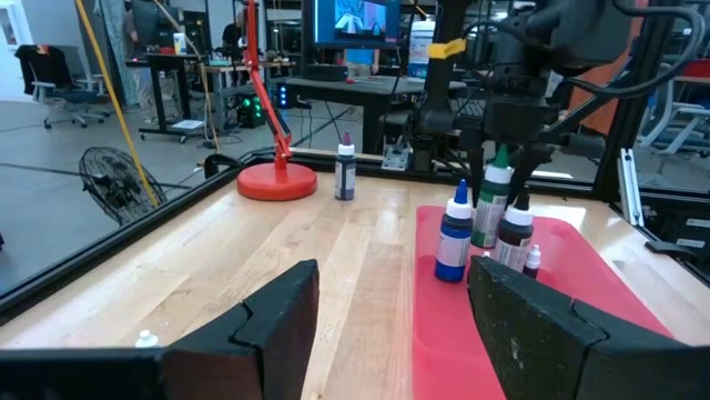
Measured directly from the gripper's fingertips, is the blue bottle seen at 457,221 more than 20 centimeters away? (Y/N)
Y.
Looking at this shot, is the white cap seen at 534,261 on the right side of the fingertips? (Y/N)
Y.
